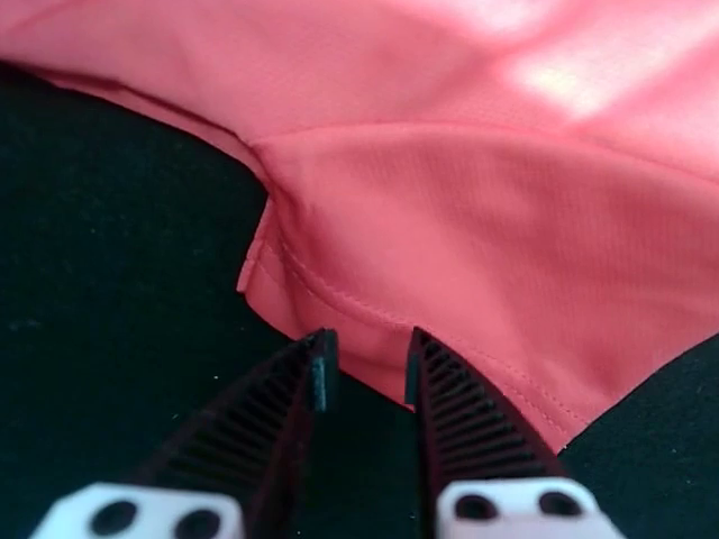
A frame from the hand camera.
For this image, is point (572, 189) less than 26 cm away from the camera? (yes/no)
yes
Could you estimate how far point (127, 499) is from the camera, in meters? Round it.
0.07 m
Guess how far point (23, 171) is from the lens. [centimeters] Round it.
14 cm
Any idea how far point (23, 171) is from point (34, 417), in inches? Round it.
4 in
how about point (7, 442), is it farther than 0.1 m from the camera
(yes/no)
yes
